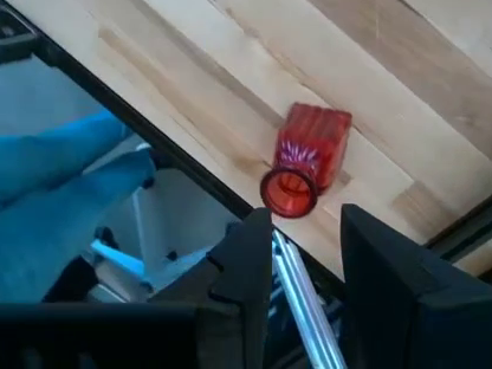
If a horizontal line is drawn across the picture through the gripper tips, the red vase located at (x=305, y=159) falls above it.
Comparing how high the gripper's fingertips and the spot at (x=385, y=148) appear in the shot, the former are lower.
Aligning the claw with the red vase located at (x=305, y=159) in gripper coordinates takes 1cm to the right and 4cm down.
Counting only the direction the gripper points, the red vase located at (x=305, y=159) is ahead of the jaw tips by 15cm.
